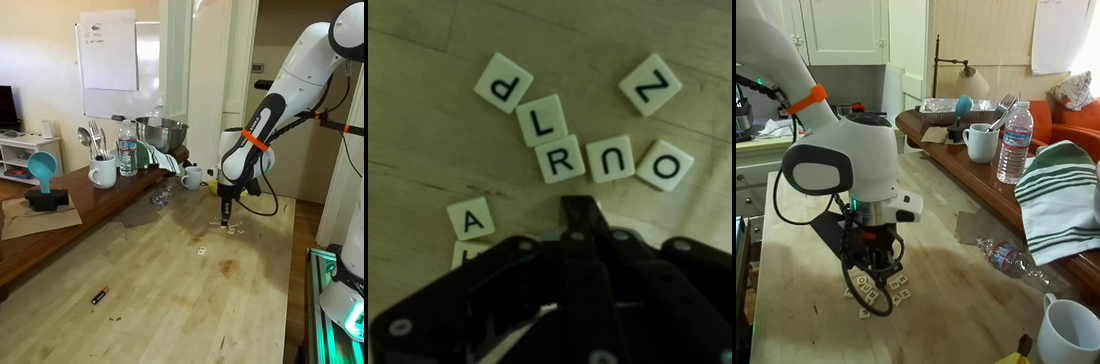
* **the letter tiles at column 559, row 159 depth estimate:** 16.6 cm
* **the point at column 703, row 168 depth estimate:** 17.6 cm
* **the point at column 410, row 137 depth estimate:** 16.2 cm
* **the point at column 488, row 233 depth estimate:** 17.6 cm
